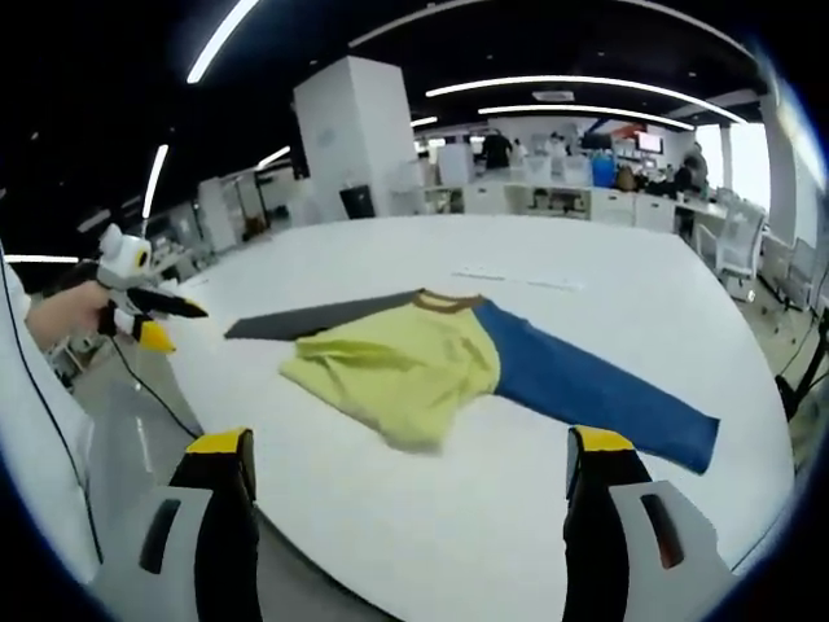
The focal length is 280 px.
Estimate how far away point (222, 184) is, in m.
4.498
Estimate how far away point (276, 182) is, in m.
5.244
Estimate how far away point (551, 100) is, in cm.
400.7
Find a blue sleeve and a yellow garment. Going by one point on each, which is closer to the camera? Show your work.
Blue sleeve: at (551, 376), depth ≈ 30.3 cm
Yellow garment: at (398, 368), depth ≈ 37.3 cm
Comparison: 30.3 < 37.3
Closer to the camera: blue sleeve
